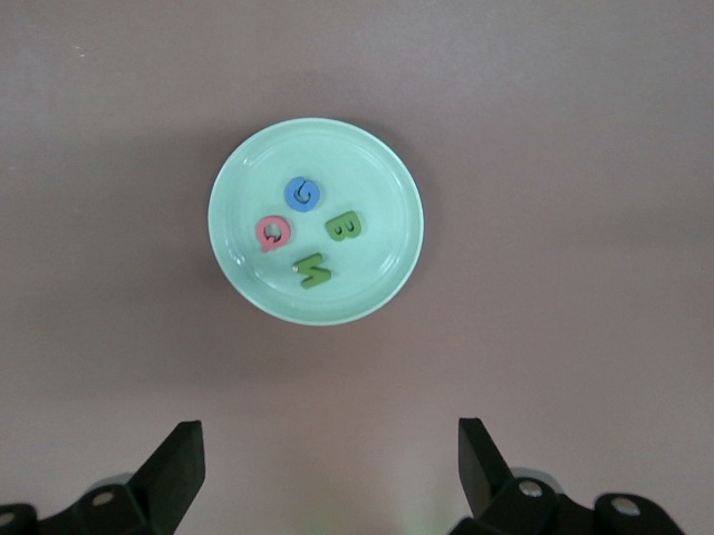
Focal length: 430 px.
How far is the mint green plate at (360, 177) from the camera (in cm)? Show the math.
Actual size ≈ 19.7 cm
Opposite edges: (209, 221), (423, 221)
Apparent size = 423 - 209 = 214 px
Depth = focal length * actual size / apparent size = 430 * 19.7 / 214 = 39.6 cm
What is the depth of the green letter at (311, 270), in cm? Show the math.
Actual size ≈ 2.8 cm
Opposite edges: (305, 258), (318, 283)
Apparent size = sqrt((318 - 305)^2 + (283 - 258)^2) = 28 px
Depth = focal length * actual size / apparent size = 430 * 2.8 / 28 = 43.0 cm
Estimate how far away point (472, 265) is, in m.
0.44
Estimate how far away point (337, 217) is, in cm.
41.4
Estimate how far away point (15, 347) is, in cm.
47.2
